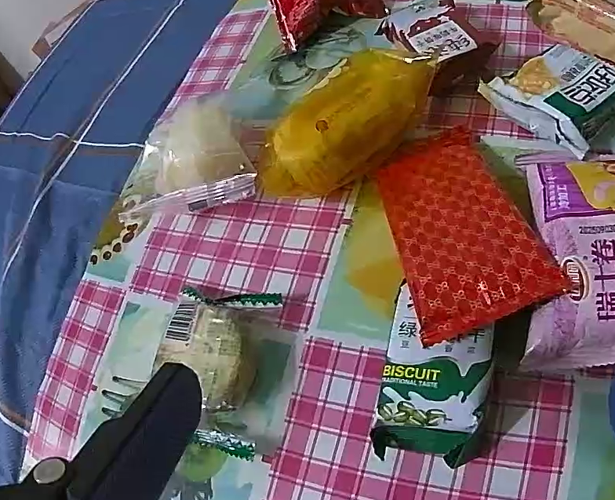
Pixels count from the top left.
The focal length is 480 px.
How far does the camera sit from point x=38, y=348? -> ~28.1 cm.
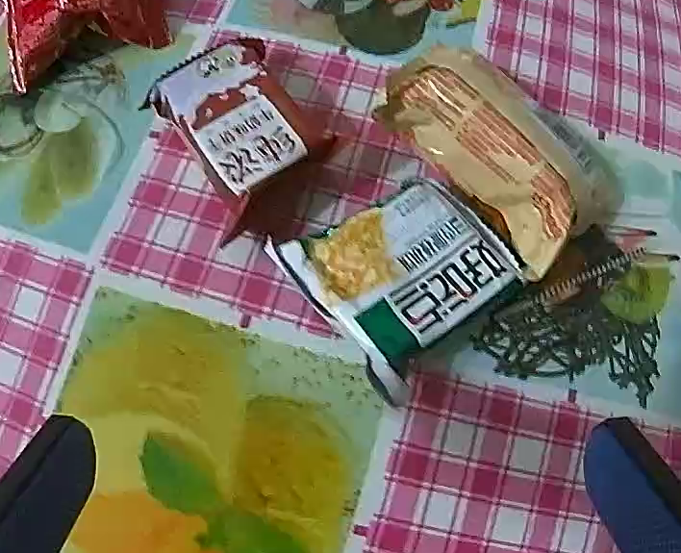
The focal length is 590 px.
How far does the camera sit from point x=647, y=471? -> ~8.6 cm.
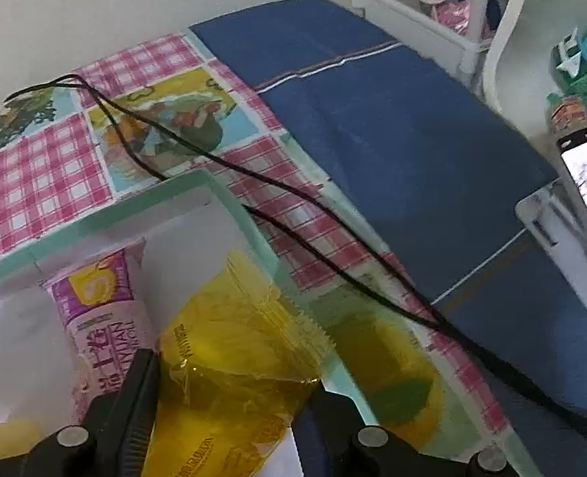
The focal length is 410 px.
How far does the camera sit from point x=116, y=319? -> ~16.8 cm.
